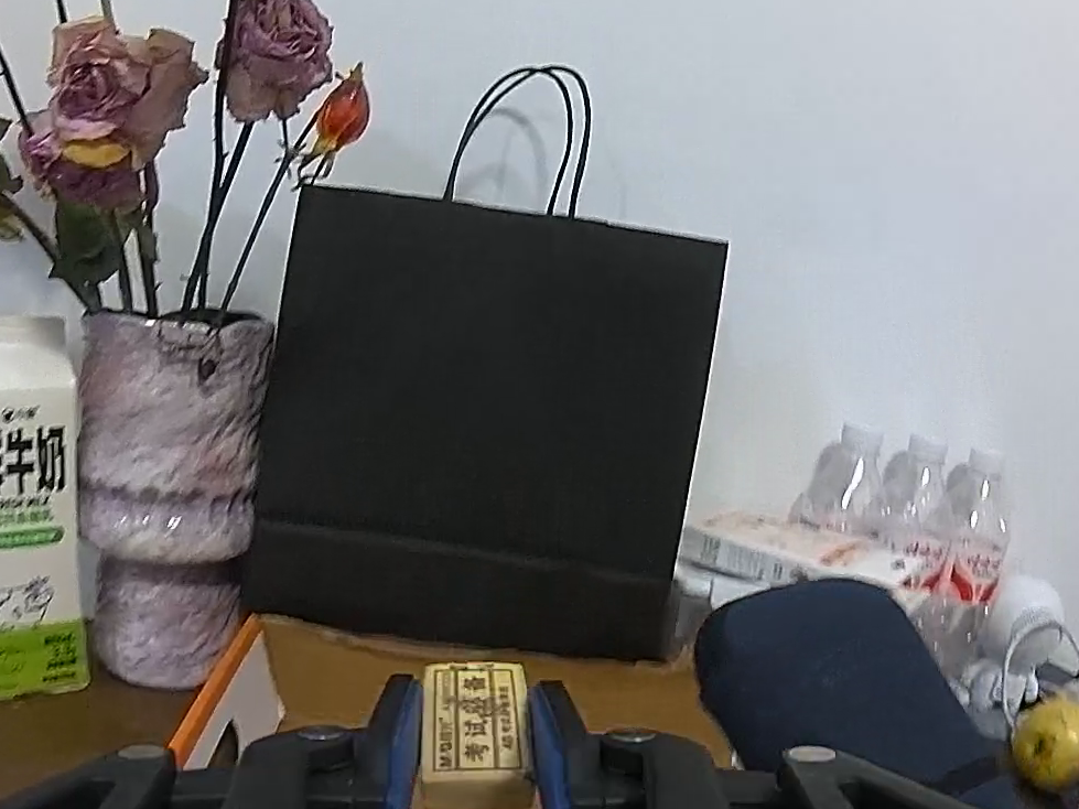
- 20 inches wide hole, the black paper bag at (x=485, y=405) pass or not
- yes
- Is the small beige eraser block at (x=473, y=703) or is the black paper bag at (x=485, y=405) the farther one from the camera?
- the black paper bag
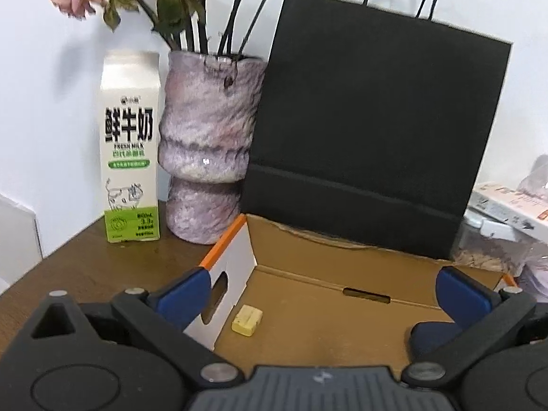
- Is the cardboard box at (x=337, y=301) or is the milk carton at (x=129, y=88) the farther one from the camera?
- the cardboard box
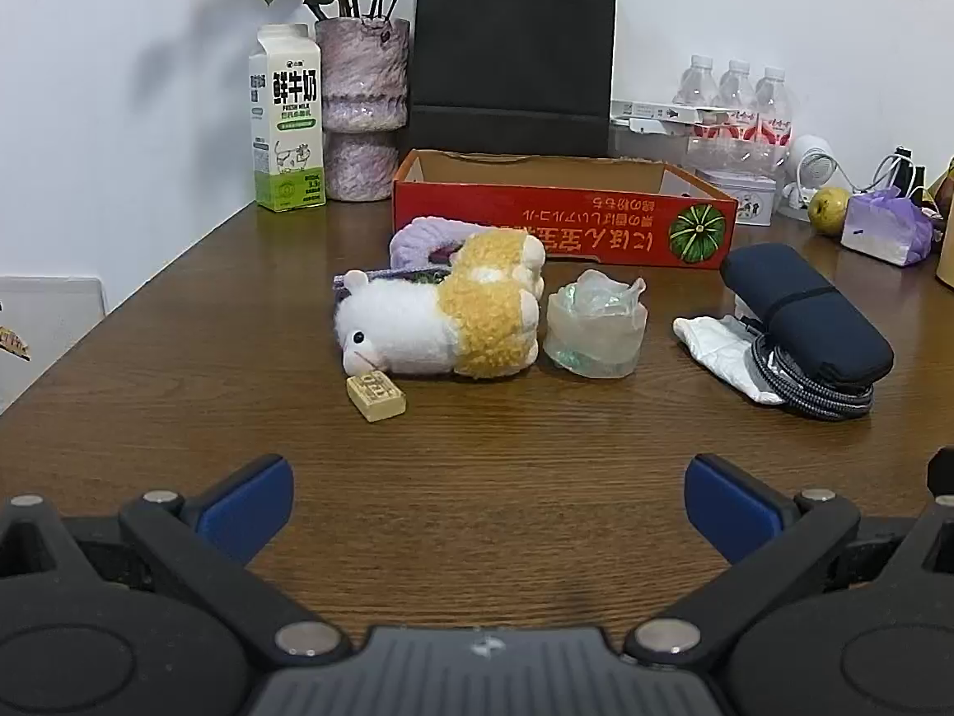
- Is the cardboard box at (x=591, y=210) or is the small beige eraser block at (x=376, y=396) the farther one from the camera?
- the cardboard box
